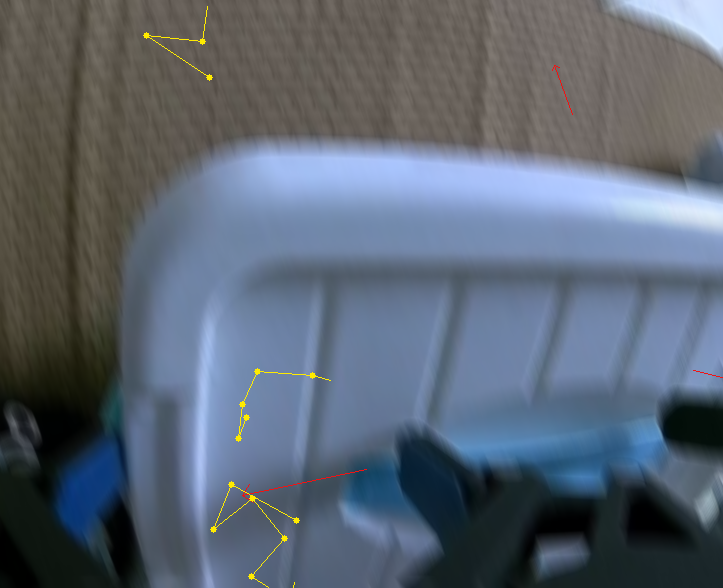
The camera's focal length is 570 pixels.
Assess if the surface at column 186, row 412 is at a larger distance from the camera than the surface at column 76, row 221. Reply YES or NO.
NO
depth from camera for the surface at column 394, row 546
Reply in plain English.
About 0.149 m from the camera.
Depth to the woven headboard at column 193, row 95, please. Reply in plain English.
Its depth is about 0.398 m.
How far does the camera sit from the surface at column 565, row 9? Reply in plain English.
Depth: 0.477 m.
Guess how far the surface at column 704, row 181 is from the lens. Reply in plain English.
That's 0.488 m.
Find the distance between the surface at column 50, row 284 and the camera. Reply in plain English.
Close to 0.399 m.
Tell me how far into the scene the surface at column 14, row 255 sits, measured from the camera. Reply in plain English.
It's about 0.383 m away.
